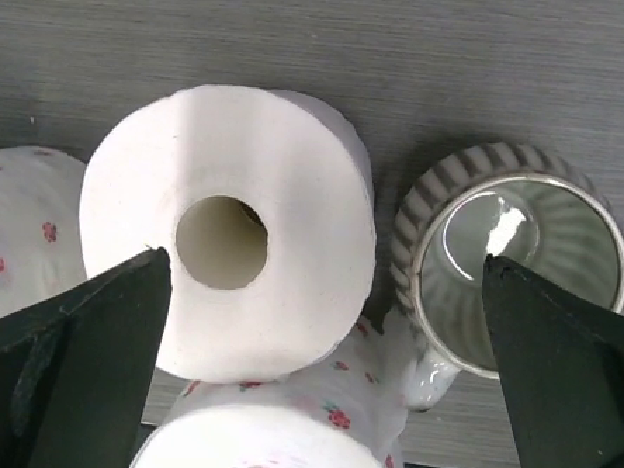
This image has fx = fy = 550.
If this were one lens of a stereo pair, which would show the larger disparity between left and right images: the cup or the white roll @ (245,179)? the white roll
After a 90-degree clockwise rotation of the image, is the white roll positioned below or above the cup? above
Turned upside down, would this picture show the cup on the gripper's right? no
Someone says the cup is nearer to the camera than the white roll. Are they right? no
